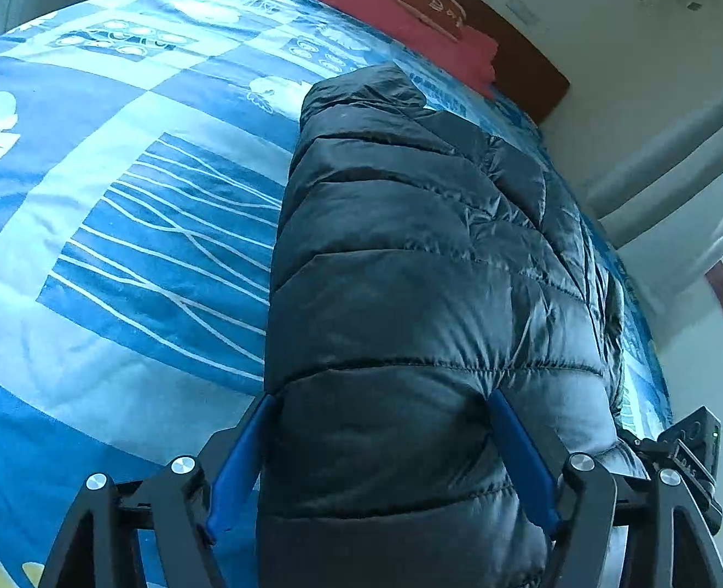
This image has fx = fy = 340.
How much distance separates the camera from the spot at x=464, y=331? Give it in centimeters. Looks like 11 centimeters.
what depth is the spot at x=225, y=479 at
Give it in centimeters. It's roughly 7 centimeters from the lens.
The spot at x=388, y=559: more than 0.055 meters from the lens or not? Yes.
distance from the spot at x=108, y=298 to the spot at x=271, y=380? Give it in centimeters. About 9 centimeters, straight-line.
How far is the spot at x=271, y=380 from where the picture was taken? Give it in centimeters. The depth is 11 centimeters.
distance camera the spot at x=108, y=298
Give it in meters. Its depth is about 0.12 meters.
